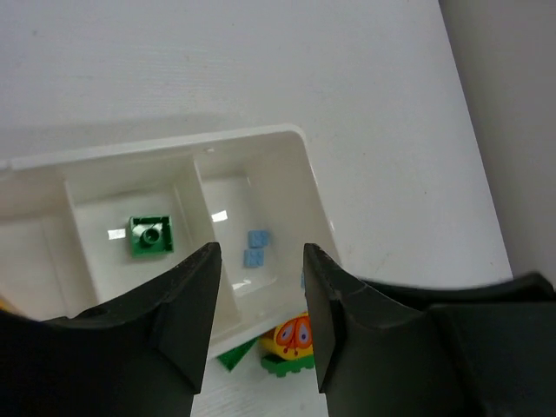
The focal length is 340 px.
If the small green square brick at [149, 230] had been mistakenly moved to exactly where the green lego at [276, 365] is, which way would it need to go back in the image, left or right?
left

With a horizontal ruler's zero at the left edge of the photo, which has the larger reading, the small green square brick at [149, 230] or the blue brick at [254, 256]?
the blue brick

